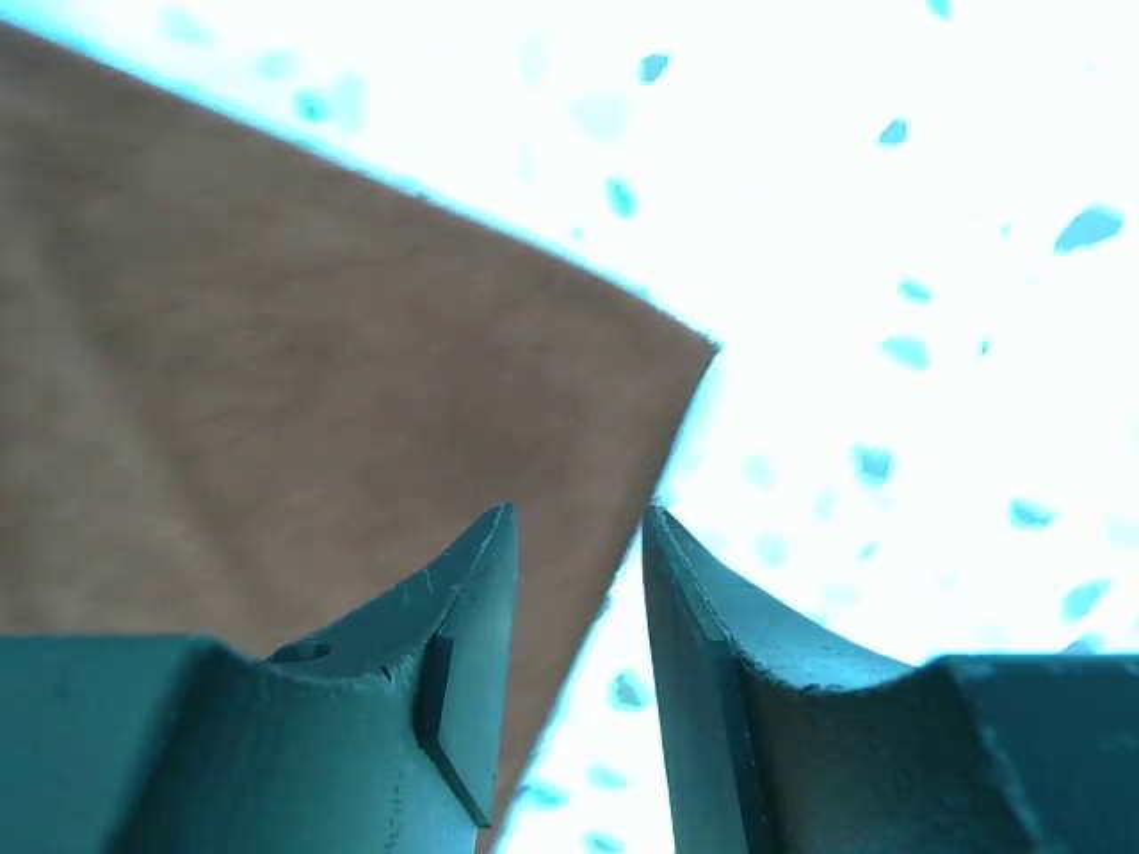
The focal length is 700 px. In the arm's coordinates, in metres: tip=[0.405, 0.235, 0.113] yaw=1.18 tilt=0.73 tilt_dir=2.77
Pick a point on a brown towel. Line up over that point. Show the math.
Brown towel: at (278, 369)
Going straight down, the gripper lands at: (584, 445)
Gap right in the image ≈ -0.109 m
Gap up in the image ≈ 0.028 m
Image right, in the arm's axes = (cos(yaw), sin(yaw)) = (cos(1.18), sin(1.18)) = (0.381, 0.925)
Image up, in the arm's axes = (-sin(yaw), cos(yaw)) = (-0.925, 0.381)
Move = gap right × image right + gap up × image up = -0.109 × (0.381, 0.925) + 0.028 × (-0.925, 0.381) = (-0.067, -0.090) m
New position = tip + move = (0.405, 0.235) + (-0.067, -0.090) = (0.338, 0.145) m
Distance to move = √((-0.067)² + (-0.090)²) = 0.112 m
Lined up to begin with (within 0.02 m)? 0.112 ≥ 0.02, so no
